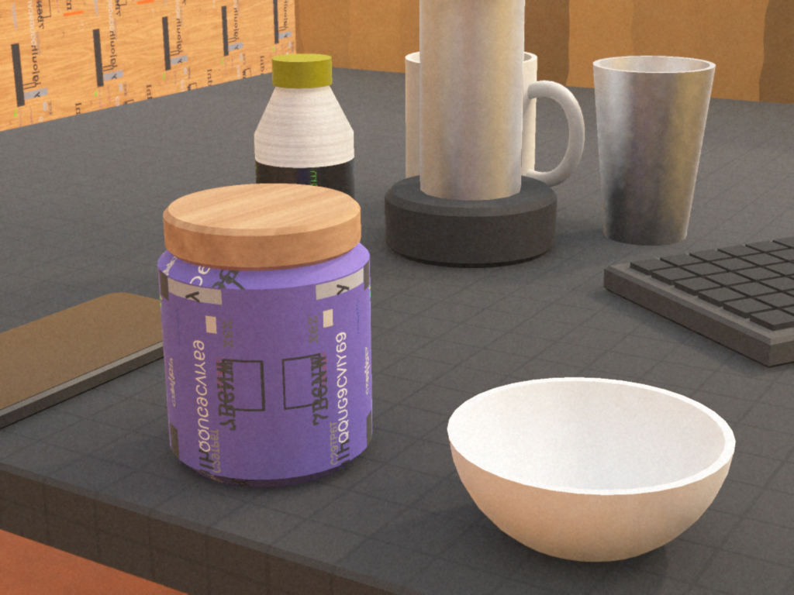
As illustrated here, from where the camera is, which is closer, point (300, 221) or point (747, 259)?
point (300, 221)

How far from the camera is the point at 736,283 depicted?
0.645 metres

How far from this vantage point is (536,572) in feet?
1.358

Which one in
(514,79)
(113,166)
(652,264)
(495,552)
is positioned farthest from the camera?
(113,166)

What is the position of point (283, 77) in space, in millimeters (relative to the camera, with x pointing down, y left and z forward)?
(-108, 56, 640)

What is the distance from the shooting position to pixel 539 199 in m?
0.738

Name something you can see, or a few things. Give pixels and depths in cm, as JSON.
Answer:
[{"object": "cup", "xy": [650, 143], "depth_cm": 74.6}, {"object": "bowl", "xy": [590, 455], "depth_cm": 46.6}]

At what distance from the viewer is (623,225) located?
2.536 ft

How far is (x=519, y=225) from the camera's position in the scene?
0.726m

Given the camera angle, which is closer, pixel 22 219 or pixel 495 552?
pixel 495 552

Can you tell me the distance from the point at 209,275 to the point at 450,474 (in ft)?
0.383

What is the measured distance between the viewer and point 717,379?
22.40 inches

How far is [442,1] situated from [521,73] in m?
0.062

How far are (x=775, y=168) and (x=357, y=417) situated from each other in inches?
23.13

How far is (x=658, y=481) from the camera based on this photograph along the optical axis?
451 mm

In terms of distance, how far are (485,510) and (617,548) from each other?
43 mm

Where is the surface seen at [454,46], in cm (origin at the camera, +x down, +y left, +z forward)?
(-13.8, -3.2, 71.2)

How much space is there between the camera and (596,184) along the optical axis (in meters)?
0.922
